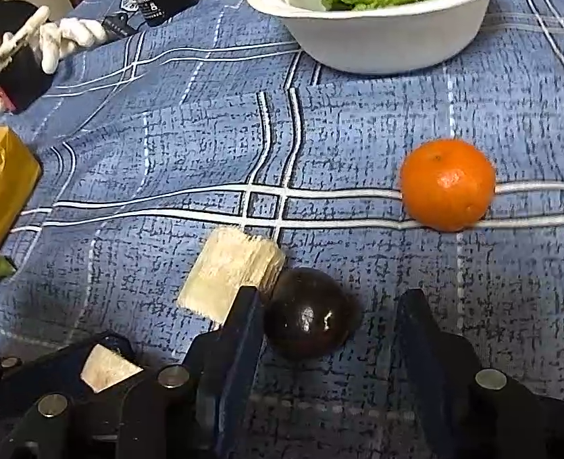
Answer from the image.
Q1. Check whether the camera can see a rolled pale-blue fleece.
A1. no

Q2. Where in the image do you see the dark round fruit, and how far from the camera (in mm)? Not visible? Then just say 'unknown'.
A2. x=309, y=320, 119 mm

